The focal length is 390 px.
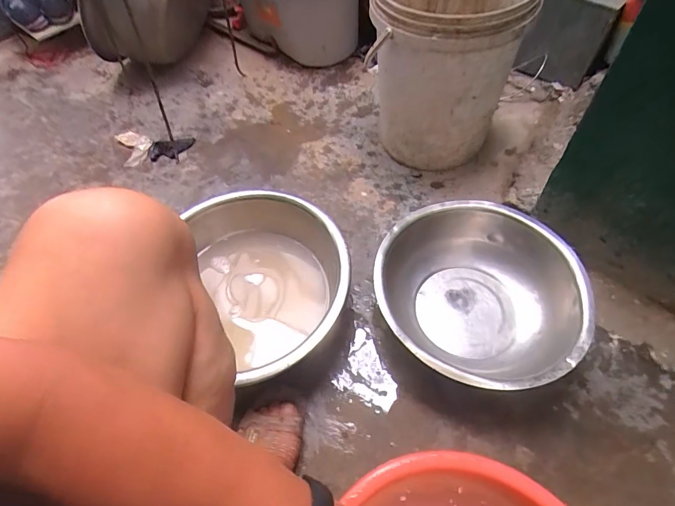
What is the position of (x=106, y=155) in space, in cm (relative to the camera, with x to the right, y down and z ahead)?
(-63.0, -26.5, 106.2)

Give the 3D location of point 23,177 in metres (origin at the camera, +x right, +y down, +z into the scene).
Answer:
(-0.826, -0.200, 1.024)

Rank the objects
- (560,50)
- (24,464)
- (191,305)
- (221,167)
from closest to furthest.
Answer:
(24,464) < (191,305) < (221,167) < (560,50)

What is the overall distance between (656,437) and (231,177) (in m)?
0.97

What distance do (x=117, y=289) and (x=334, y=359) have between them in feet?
1.46

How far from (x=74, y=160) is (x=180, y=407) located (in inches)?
41.65

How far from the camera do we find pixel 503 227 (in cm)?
75.0

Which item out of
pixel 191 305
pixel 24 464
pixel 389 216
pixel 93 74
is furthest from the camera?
pixel 93 74

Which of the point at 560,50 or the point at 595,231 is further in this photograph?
the point at 560,50

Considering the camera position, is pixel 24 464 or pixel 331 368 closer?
pixel 24 464

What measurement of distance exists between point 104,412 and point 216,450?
0.08 metres

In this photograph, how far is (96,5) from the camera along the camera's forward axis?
3.364 ft

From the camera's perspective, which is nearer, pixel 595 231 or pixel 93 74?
pixel 595 231

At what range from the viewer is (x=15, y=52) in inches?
56.74

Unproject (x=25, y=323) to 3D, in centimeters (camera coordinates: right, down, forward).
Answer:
(-22.4, 5.0, 27.9)

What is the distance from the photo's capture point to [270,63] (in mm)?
1262

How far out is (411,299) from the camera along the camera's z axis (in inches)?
28.89

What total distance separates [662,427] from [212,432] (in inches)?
27.64

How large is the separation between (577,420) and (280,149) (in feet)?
2.83

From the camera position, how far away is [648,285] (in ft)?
2.33

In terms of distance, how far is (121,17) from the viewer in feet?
3.37

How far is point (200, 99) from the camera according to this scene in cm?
119.3

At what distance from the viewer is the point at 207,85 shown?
1238 millimetres
